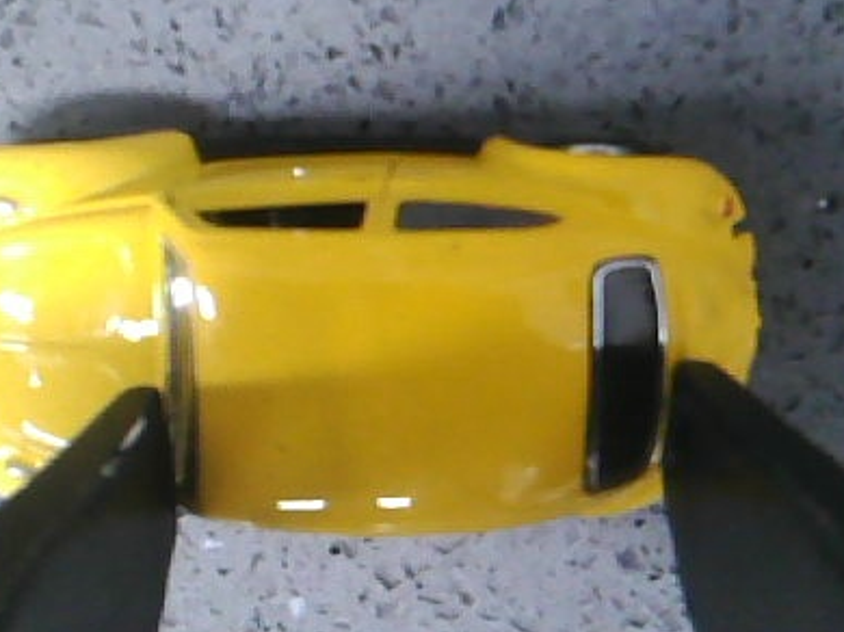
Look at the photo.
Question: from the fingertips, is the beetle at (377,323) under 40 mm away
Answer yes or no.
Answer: yes

